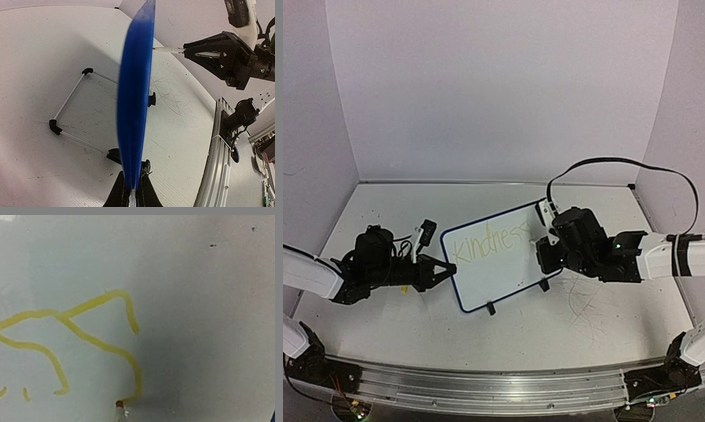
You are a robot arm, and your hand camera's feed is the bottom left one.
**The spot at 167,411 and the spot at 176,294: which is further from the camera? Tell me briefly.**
The spot at 167,411.

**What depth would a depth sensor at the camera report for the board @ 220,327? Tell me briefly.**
Maybe 12.7 centimeters.

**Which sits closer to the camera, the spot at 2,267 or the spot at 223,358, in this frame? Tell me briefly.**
The closer one is the spot at 2,267.

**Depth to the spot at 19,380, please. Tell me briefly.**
12.9 centimeters from the camera.

